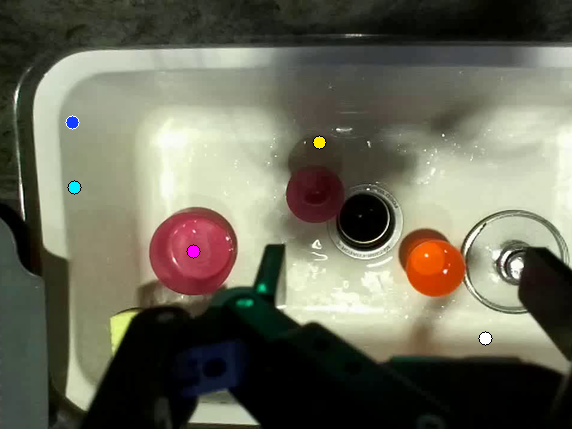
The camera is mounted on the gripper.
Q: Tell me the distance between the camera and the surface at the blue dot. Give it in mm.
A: 519 millimetres
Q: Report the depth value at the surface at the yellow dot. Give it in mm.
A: 640 millimetres
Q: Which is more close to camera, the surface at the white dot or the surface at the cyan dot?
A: the surface at the cyan dot
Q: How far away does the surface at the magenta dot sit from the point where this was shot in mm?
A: 677 millimetres
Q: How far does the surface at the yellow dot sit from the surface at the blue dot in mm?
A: 315 millimetres
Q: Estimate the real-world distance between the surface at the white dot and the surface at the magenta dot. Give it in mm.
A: 458 millimetres
